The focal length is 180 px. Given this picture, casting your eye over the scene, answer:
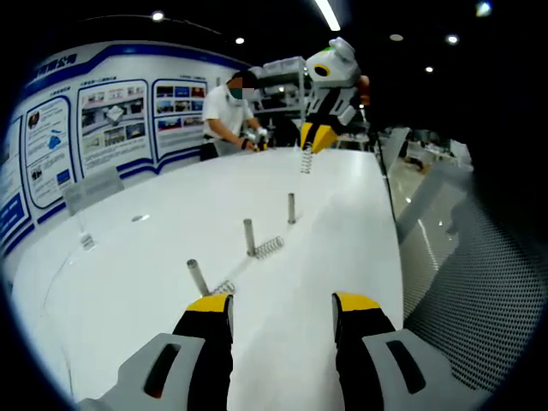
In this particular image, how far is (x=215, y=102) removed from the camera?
3.818 ft

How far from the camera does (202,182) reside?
670 mm

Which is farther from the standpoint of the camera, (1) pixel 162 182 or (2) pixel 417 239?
(1) pixel 162 182

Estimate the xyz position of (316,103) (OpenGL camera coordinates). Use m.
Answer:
(0.065, 0.185, -0.269)

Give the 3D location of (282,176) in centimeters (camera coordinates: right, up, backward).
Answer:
(1.3, 12.8, -68.4)

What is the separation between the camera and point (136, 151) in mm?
1556

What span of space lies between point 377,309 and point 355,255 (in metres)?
0.195

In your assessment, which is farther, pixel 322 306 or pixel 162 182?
pixel 162 182

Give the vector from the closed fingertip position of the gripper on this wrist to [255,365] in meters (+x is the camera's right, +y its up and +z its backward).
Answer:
(-0.024, -0.080, -0.002)

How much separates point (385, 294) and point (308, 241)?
0.502 feet

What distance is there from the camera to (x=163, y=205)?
467 millimetres

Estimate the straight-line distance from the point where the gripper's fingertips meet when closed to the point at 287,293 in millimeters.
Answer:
94

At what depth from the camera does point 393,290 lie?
0.595ft

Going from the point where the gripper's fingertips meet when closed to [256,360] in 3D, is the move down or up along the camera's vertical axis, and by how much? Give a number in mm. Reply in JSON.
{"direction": "down", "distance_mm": 78}

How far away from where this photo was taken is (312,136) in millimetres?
273

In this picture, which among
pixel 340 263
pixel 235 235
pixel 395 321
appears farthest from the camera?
pixel 235 235

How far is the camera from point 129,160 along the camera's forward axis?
4.931 ft

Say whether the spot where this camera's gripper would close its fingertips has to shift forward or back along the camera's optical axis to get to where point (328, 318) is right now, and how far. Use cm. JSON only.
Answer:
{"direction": "forward", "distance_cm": 4.8}

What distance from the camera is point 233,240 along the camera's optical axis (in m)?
0.307

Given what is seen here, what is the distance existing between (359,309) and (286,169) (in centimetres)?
76.3

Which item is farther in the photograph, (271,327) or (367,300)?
(271,327)

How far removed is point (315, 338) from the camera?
142mm

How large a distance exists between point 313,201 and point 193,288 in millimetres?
340

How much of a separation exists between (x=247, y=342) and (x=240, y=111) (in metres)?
1.627

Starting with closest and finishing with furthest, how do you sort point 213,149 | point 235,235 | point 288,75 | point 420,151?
1. point 235,235
2. point 213,149
3. point 288,75
4. point 420,151

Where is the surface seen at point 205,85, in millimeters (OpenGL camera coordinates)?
(-1125, 1916, -2122)

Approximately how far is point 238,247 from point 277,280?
0.097 meters
